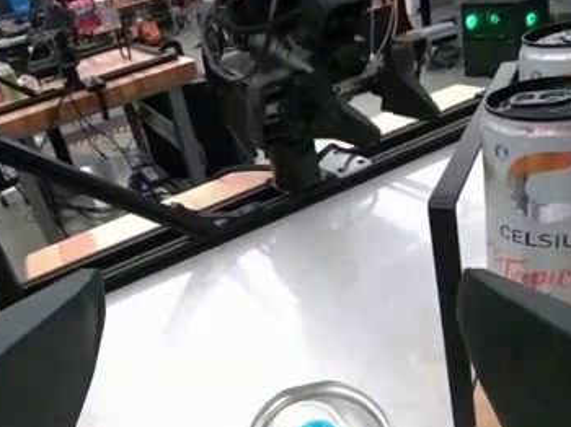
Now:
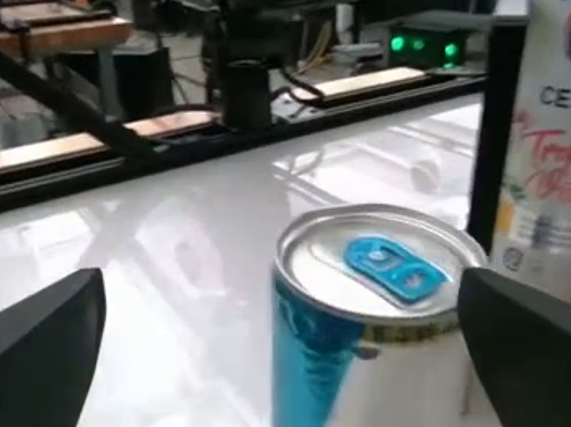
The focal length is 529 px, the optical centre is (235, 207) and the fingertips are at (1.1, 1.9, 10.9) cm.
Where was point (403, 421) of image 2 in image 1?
out of view
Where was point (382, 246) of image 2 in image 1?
out of view
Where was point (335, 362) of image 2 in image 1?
out of view
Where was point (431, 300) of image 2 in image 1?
out of view
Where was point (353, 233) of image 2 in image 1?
[303, 416]
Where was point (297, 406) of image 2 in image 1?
out of view
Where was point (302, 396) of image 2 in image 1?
out of view
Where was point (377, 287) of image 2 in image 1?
out of view
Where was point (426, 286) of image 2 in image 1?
out of view
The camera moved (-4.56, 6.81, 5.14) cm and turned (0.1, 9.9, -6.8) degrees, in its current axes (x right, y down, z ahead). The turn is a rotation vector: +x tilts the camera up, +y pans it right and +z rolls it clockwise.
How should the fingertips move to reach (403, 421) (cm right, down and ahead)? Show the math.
In image 1: out of view, so can't triangulate
Depth ≈ 11.8 cm
Right of the camera = (x − centre x) × depth / focal length = (403 − 235) × 11.8 / 529 = 3.7 cm
Down from the camera = (y − centre y) × depth / focal length = (421 − 207) × 11.8 / 529 = 4.8 cm
From the fingertips = (right, down, depth) − fingertips = (3.7, 4.8, 11.8) − (1.1, 1.9, 10.9) = (2.6, 2.9, 0.9) cm
Between the fingers? no
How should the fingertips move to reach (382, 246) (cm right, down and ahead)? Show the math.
In image 1: out of view, so can't triangulate
Depth ≈ 12.9 cm
Right of the camera = (x − centre x) × depth / focal length = (382 − 235) × 12.9 / 529 = 3.6 cm
Down from the camera = (y − centre y) × depth / focal length = (246 − 207) × 12.9 / 529 = 1.0 cm
From the fingertips = (right, down, depth) − fingertips = (3.6, 1.0, 12.9) − (1.1, 1.9, 10.9) = (2.5, -0.9, 2.0) cm
Between the fingers? no
